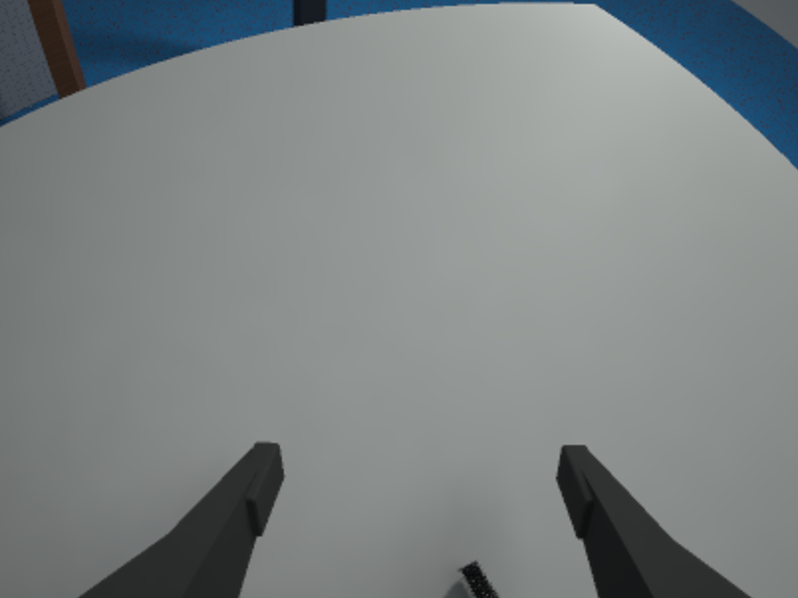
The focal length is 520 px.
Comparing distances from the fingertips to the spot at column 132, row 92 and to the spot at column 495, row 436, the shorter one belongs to the spot at column 495, row 436.
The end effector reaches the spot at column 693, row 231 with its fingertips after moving 6 inches to the right, 2 inches up and 6 inches forward.
